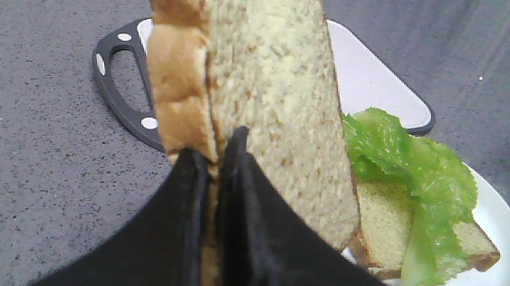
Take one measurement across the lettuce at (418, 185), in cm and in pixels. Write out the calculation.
Physical size ≈ 13.2 cm
Edge pixels: (389, 114), (455, 274)
Size in pixels = √((455 − 389)² + (274 − 114)²) = 173 px
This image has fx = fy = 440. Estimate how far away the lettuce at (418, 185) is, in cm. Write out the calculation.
Distance from the camera = focal length × physical size ÷ size in pixels = 440 × 13.2 ÷ 173 = 33.6 cm
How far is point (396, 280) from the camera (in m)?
0.312
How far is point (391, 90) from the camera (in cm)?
52.6
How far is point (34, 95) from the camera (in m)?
0.421
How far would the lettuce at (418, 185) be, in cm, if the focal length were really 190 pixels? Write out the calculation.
Distance from the camera = focal length × physical size ÷ size in pixels = 190 × 13.2 ÷ 173 = 14.5 cm
